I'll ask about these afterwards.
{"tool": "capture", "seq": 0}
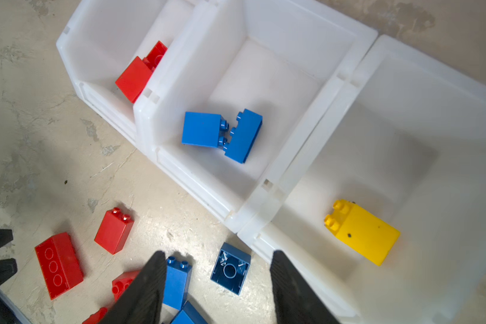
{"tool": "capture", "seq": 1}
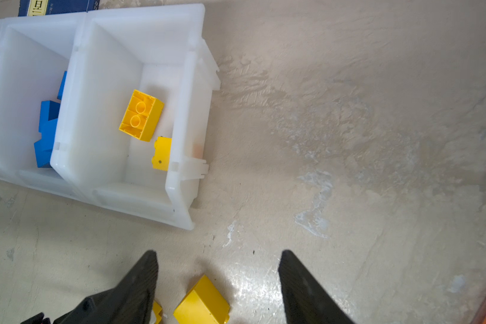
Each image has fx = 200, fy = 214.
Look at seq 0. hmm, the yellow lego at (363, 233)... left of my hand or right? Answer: Horizontally, the yellow lego at (363, 233) is offset from the gripper to the right.
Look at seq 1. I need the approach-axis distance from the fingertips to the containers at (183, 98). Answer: Depth-wise, along the approach, the containers at (183, 98) lie in front of the fingers by 95 millimeters.
